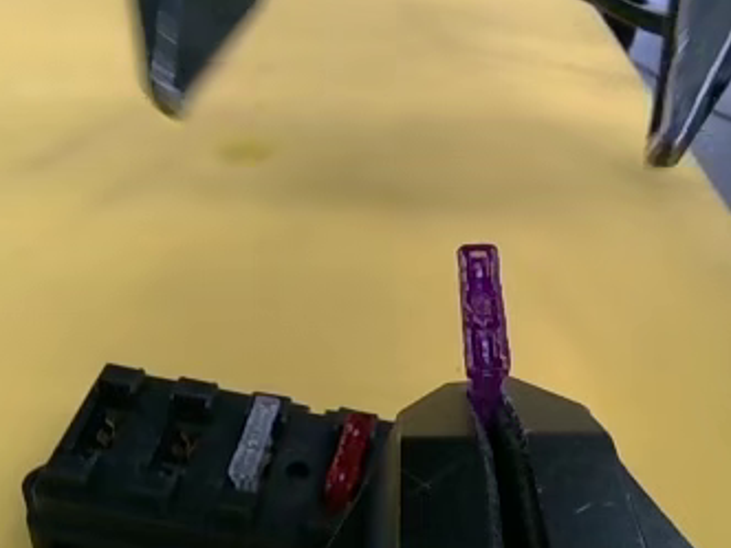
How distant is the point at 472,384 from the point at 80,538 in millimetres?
90

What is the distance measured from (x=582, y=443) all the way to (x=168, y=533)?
9.3cm

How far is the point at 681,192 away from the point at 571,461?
24.4 centimetres

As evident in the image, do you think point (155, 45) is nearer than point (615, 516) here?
No

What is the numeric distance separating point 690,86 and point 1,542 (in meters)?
0.15

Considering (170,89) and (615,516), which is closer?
(615,516)

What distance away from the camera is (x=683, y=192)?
0.29m

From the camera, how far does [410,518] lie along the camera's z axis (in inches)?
2.64

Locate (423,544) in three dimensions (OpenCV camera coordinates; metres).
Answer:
(0.004, 0.020, 0.064)

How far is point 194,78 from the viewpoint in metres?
0.12

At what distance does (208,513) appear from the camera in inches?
5.78

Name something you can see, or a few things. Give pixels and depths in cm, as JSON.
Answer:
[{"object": "tiny purple plastic fuse", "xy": [481, 322], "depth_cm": 10.3}]

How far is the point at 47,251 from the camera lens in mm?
241

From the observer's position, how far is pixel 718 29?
0.10 m

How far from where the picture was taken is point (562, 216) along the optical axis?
27.6 cm

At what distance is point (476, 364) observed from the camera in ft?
0.32

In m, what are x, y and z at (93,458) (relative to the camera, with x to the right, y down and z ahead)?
(-0.047, 0.032, 0.150)
